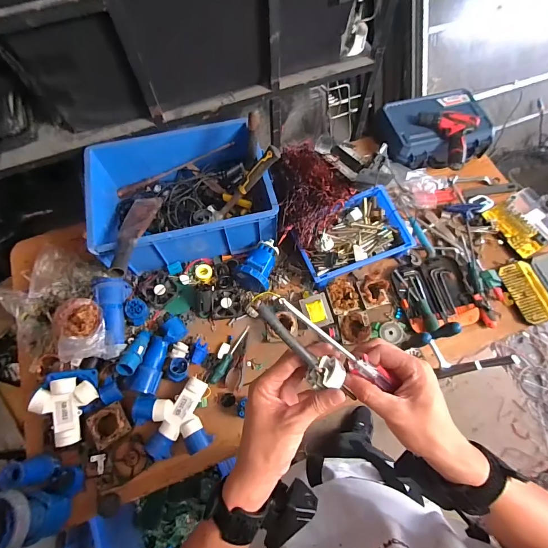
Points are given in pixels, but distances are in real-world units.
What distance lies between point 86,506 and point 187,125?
1045mm

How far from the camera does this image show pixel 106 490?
75.5 cm

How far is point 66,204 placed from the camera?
1728 millimetres

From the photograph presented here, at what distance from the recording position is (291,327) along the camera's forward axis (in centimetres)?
86.7

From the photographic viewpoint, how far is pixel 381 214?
967 millimetres

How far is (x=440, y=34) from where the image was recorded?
1.65m

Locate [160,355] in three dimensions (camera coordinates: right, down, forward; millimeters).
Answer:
(-293, 212, 855)

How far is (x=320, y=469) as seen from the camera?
55.0 cm

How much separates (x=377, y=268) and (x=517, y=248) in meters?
0.45

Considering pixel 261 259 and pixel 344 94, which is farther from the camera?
pixel 344 94

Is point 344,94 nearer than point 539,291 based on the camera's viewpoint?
No

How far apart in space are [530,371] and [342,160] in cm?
152.2

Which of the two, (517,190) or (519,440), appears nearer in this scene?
(517,190)

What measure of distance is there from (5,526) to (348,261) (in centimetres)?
90.8

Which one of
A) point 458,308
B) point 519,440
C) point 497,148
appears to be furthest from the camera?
point 497,148

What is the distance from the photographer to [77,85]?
88.1 cm

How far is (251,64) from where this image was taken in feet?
3.37

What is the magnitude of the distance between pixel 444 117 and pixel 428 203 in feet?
0.93

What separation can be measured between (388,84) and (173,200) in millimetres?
1570

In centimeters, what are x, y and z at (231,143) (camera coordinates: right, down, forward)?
(-13.4, -41.4, 106.6)

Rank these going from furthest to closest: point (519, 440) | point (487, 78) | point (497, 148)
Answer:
point (497, 148), point (487, 78), point (519, 440)

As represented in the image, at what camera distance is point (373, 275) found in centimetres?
93.2

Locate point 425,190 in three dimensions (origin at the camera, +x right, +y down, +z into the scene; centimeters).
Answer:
(49.8, -27.2, 106.8)
